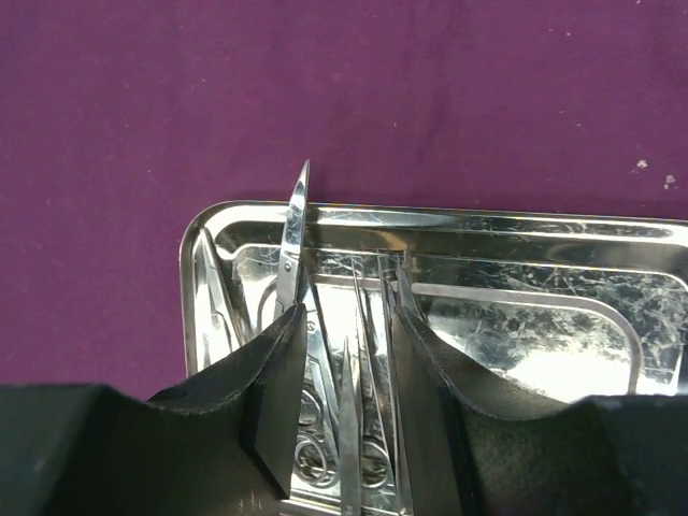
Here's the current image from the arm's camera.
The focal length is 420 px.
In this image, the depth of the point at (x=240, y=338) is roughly 8.6 inches.
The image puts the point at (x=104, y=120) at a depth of 8.7 inches.
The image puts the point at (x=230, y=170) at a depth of 8.1 inches.
